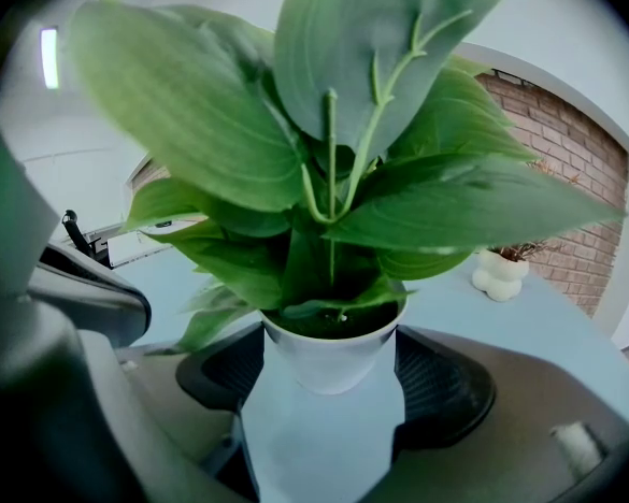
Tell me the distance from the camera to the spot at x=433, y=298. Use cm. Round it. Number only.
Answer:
22
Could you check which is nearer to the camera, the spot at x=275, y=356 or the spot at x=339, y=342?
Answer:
spot at x=339, y=342
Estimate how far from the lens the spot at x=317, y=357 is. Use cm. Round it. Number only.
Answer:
7
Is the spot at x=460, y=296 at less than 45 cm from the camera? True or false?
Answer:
true
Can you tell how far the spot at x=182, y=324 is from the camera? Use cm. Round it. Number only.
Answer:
18
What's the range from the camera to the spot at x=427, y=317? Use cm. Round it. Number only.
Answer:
18
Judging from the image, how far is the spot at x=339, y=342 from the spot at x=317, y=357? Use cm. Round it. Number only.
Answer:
2
